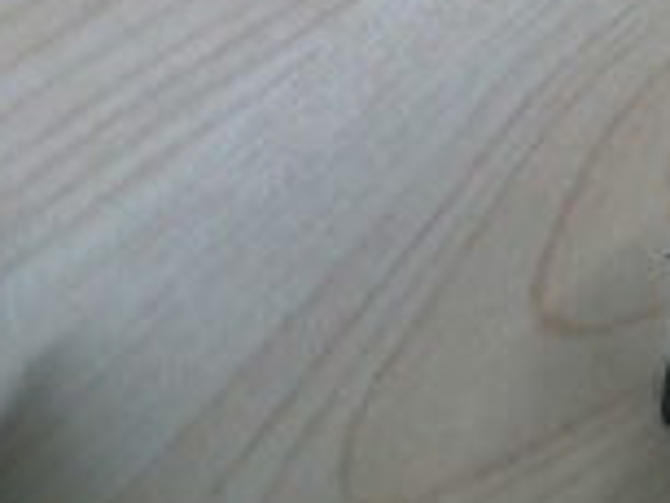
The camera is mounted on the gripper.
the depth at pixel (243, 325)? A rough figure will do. 109 mm
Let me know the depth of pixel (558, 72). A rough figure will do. 122 mm
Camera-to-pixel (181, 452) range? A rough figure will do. 103 mm
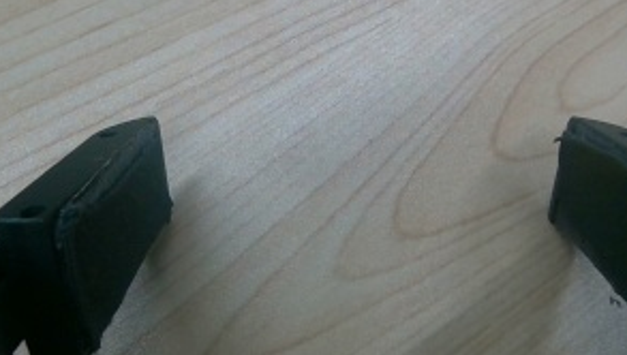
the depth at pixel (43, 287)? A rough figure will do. 63 mm
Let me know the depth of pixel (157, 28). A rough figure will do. 120 mm
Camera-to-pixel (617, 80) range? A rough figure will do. 111 mm
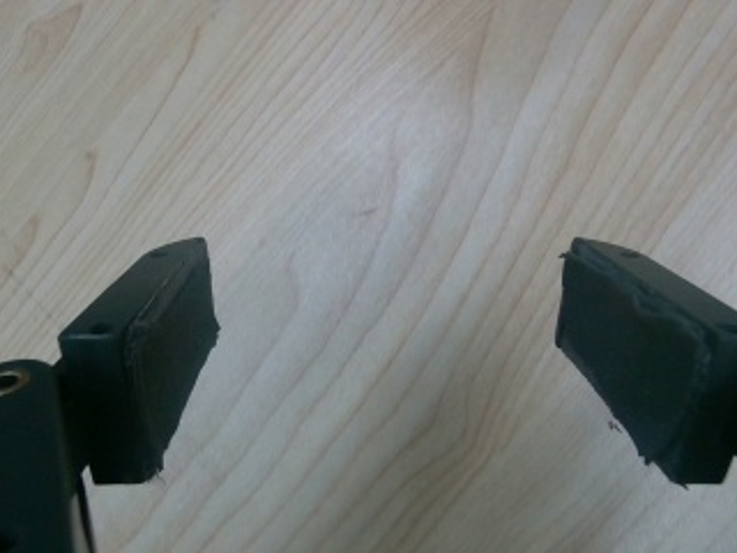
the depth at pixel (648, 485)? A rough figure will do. 128 mm
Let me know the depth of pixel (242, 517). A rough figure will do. 144 mm
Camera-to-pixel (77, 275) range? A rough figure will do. 178 mm
